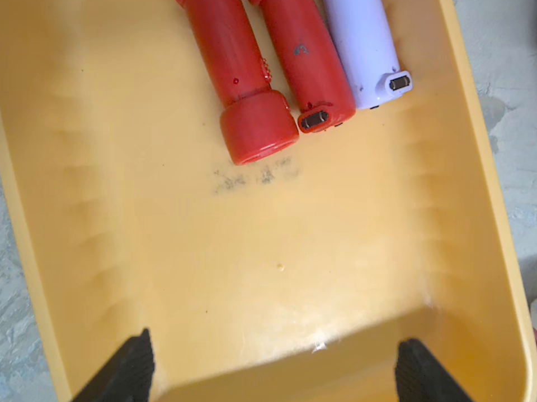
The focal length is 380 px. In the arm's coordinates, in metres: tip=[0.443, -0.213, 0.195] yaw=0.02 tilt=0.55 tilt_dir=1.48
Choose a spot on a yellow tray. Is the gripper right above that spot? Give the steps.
Yellow tray: at (278, 266)
Going straight down, the gripper lands at: (264, 245)
Error right in the picture ≈ 0.011 m
Error up in the picture ≈ -0.013 m
Picture right, in the arm's axes = (cos(yaw), sin(yaw)) = (cos(0.02), sin(0.02)) = (1.000, 0.020)
Picture up, in the arm's axes = (-sin(yaw), cos(yaw)) = (-0.020, 1.000)
Move = error right × picture right + error up × picture up = 0.011 × (1.000, 0.020) + (-0.013) × (-0.020, 1.000) = (0.011, -0.013) m
Target = tip + move = (0.443, -0.213) + (0.011, -0.013) = (0.454, -0.226) m
Length of the move = √(0.011² + (-0.013)²) = 0.017 m
Lined up (within 0.02 m)? 0.017 < 0.02, so yes
